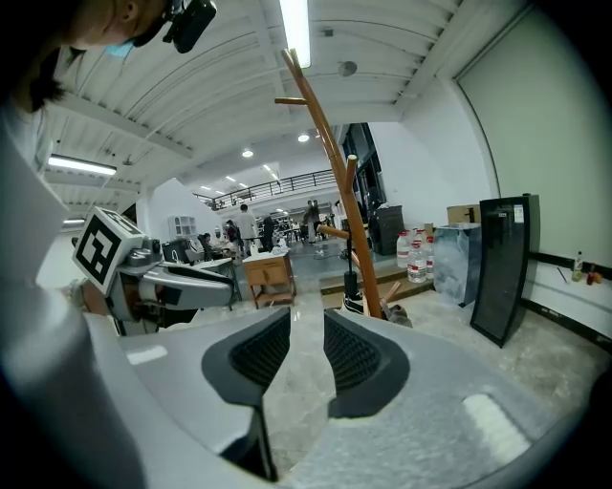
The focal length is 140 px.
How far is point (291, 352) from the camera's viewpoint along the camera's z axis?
1097mm

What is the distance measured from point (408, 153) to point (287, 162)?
5032 mm

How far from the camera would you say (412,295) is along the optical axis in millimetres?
1463

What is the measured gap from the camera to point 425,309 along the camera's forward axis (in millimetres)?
1170

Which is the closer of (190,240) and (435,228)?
(435,228)

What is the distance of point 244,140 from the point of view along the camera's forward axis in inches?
75.05

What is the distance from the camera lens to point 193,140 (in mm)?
1722

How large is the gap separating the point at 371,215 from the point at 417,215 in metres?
0.817

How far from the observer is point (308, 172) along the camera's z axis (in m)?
6.020

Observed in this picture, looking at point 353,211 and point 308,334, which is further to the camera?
point 308,334

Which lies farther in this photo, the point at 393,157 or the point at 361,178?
the point at 361,178

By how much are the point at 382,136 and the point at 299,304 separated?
11.808 ft

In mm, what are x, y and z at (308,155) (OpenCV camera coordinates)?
(75, -3722, 5722)

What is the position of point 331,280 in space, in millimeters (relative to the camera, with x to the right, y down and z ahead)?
(359, 570, 2050)

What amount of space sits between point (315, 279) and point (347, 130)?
18.539ft

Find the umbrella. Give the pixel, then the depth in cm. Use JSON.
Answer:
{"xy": [351, 292], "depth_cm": 35.7}

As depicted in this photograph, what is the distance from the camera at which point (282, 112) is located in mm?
1646

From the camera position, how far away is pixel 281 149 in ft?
18.050
